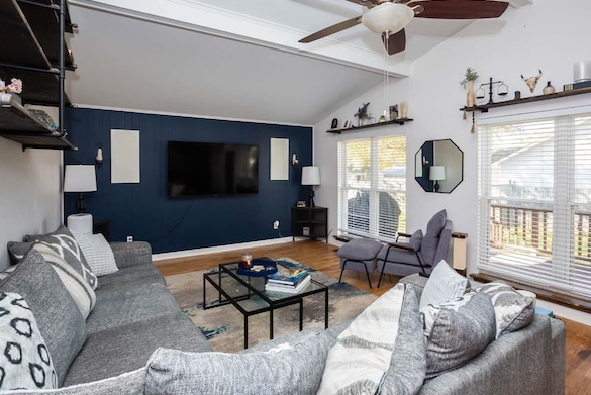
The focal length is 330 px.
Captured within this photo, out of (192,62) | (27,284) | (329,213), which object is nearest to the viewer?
(27,284)

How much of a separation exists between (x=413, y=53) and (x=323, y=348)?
4252 mm

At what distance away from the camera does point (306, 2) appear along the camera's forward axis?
2.98 metres

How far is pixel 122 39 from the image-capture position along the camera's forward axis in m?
3.27

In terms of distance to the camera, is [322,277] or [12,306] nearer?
[12,306]

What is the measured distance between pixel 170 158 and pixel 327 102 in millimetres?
2705

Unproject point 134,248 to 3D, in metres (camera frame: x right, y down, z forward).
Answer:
(-1.56, 0.49, 3.20)

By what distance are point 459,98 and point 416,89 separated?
667mm

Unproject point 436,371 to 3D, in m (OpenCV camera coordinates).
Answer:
(0.48, 0.59, 1.12)

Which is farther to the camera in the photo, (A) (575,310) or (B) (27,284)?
(A) (575,310)

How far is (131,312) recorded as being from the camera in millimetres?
2095

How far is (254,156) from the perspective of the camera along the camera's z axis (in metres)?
5.72

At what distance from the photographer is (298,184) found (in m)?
6.47

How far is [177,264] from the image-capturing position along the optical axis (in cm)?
486

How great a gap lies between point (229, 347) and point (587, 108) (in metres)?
3.68

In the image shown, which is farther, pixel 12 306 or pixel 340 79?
pixel 340 79

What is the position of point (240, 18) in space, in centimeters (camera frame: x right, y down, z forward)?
(-53, -173, 315)

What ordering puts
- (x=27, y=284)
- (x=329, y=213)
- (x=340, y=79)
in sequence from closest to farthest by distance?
1. (x=27, y=284)
2. (x=340, y=79)
3. (x=329, y=213)

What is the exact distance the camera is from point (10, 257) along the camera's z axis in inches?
83.8

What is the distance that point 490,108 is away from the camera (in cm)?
362

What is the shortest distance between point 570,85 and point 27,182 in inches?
186

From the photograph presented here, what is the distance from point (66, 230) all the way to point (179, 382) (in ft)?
8.62

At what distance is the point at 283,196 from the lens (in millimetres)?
6259
